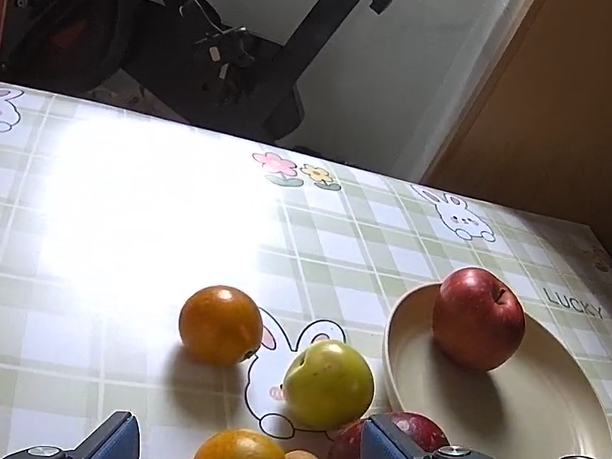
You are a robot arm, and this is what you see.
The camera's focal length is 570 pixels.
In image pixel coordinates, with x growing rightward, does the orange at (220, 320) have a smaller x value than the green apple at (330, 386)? yes
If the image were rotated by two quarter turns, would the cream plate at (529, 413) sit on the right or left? left
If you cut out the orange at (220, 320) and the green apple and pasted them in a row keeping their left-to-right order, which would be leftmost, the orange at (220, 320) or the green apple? the orange
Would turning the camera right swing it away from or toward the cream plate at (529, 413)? toward
